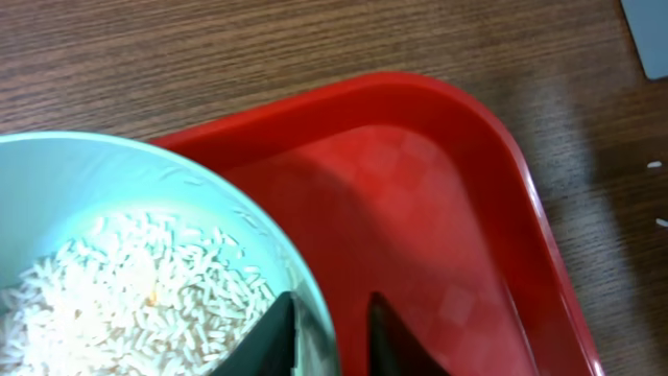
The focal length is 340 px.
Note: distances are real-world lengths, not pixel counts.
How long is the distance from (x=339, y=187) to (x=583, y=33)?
125 mm

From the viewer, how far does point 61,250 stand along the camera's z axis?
104mm

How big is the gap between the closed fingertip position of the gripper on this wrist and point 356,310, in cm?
3.1

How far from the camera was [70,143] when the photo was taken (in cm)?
8.1

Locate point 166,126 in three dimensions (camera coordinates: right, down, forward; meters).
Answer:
(-0.061, -0.023, 0.122)

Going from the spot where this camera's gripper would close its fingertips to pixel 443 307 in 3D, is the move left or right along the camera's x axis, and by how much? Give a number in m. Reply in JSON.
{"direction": "right", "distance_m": 0.042}

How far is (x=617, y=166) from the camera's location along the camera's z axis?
14.0 cm

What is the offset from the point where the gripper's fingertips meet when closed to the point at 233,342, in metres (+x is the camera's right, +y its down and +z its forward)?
(-0.031, 0.014, 0.010)

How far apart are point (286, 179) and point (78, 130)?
7.5cm

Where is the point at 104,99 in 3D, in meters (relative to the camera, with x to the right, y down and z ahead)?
(-0.083, -0.032, 0.121)

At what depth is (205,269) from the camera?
0.106 meters

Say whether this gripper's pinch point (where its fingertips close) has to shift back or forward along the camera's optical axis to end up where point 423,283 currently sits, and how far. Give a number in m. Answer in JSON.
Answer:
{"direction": "forward", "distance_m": 0.031}

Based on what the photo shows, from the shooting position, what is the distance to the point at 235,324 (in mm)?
106

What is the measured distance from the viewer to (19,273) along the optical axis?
102 mm

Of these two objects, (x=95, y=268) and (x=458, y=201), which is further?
(x=458, y=201)

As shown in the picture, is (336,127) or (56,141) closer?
(56,141)

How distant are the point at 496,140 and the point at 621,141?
0.070 meters

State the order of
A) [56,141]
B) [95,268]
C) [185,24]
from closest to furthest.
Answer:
[56,141]
[95,268]
[185,24]

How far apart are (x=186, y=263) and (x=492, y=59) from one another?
0.455 ft

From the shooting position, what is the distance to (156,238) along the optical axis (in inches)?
4.14

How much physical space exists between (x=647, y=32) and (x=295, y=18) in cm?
14.2

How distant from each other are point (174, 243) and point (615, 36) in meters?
0.194

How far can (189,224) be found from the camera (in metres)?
0.105

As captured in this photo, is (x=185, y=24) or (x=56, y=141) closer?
(x=56, y=141)

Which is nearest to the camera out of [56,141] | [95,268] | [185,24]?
[56,141]

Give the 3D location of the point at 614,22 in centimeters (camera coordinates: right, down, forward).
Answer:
(12.1, -7.2, 14.5)

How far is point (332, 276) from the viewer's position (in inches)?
4.84
